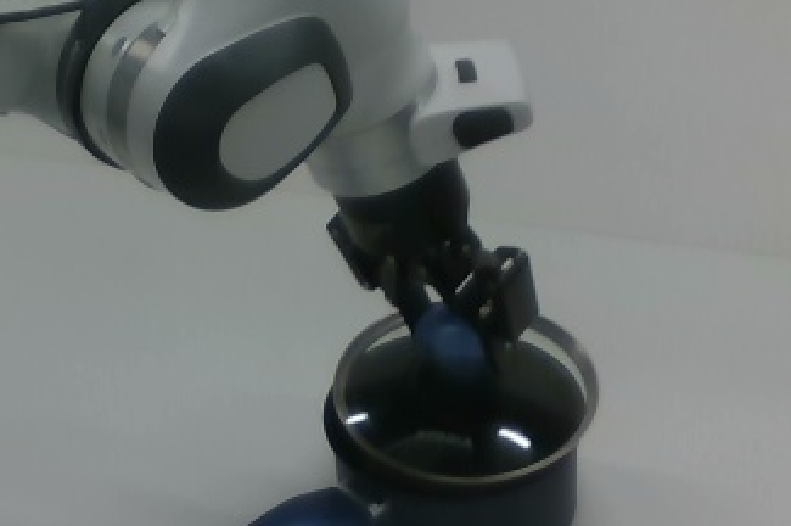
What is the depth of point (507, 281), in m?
0.841
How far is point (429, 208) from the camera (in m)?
0.830
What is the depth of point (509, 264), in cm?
84.3
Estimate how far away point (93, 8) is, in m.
0.777
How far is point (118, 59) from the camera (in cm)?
74.1
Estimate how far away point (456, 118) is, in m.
0.790
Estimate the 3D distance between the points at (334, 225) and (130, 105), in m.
0.240
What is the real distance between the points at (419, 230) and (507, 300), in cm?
6.7
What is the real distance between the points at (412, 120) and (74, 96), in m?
0.180
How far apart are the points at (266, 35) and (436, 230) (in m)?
0.186
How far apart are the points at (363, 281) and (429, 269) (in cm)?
8.8
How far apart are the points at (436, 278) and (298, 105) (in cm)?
19.6
